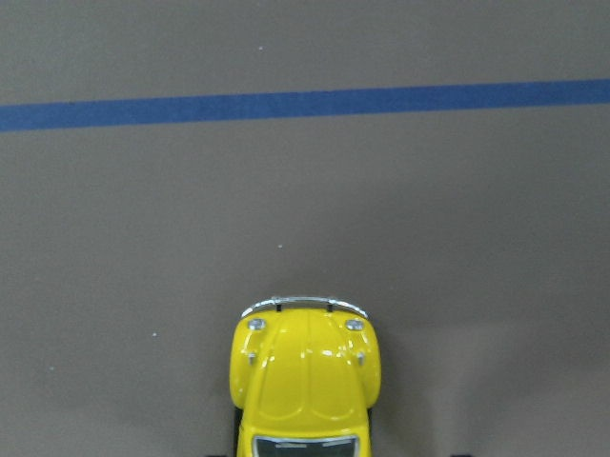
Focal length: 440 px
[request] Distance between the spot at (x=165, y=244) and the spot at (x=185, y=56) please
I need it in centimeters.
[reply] 7.3 centimeters
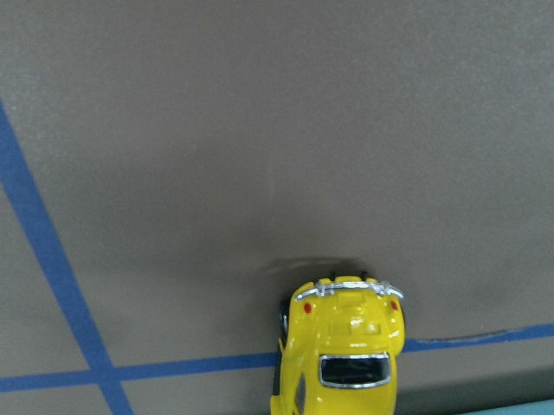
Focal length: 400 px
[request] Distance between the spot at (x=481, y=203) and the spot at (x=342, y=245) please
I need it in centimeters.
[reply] 5.5 centimeters
